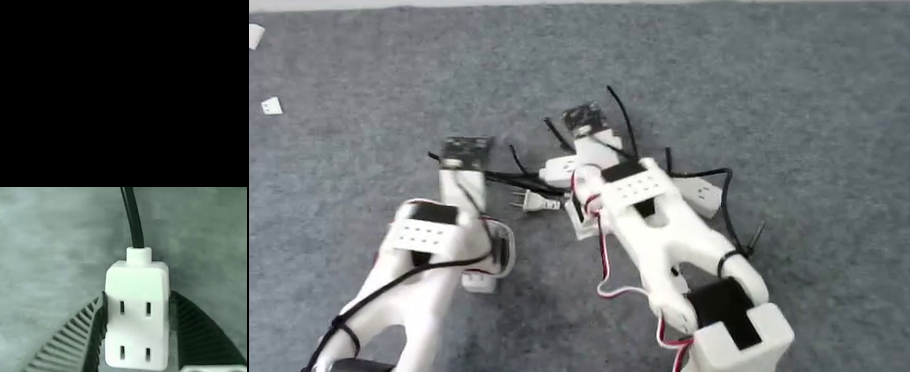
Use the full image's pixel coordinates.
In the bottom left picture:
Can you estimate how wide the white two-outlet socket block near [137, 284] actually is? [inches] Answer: Just about 1.1 inches.
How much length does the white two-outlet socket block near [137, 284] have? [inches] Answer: Around 2.2 inches long.
